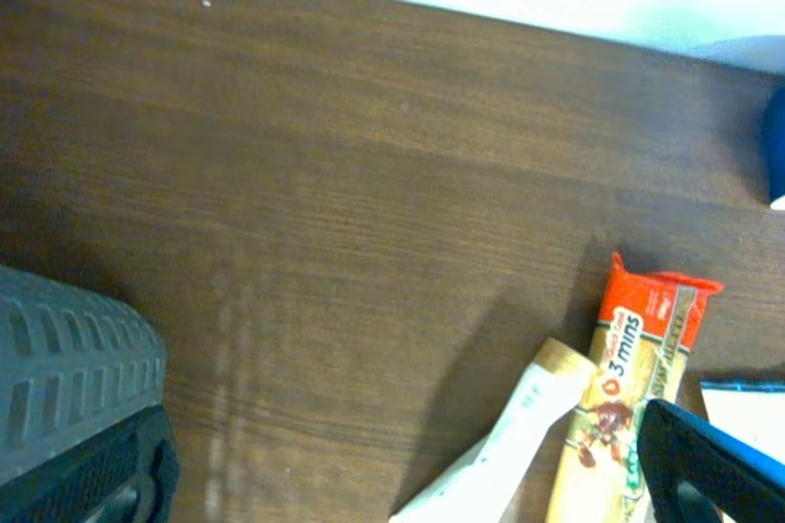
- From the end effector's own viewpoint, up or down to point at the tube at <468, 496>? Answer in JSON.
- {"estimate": "down"}
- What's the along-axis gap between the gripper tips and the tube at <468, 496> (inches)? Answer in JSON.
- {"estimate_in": 8.0}
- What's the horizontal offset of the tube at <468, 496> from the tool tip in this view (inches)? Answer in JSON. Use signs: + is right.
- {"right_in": 2.0}
